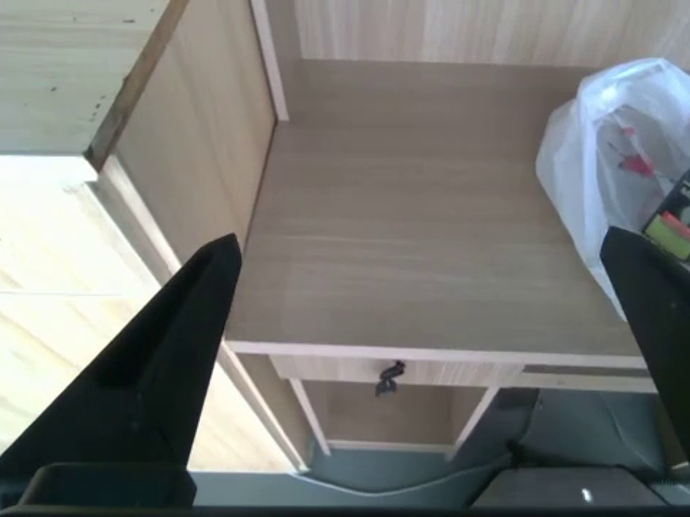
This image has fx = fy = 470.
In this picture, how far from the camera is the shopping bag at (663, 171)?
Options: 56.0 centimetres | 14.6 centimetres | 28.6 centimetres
56.0 centimetres
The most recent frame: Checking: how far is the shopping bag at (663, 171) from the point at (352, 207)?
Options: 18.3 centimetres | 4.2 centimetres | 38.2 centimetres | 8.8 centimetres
38.2 centimetres
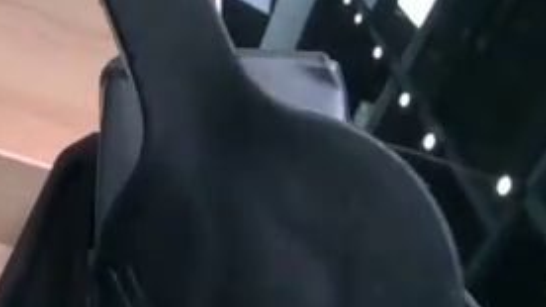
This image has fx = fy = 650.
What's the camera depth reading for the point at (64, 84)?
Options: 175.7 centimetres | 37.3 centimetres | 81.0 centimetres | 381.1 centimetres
81.0 centimetres
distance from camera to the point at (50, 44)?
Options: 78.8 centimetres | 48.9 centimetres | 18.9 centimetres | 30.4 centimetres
78.8 centimetres
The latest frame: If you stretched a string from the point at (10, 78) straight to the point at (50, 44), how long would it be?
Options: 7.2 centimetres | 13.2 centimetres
7.2 centimetres
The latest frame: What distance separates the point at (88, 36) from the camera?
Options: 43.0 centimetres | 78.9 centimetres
78.9 centimetres
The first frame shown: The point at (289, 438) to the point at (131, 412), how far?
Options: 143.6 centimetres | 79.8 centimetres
79.8 centimetres
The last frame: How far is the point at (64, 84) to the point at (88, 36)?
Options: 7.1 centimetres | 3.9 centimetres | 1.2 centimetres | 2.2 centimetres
7.1 centimetres
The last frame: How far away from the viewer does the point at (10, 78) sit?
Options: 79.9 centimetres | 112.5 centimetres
79.9 centimetres
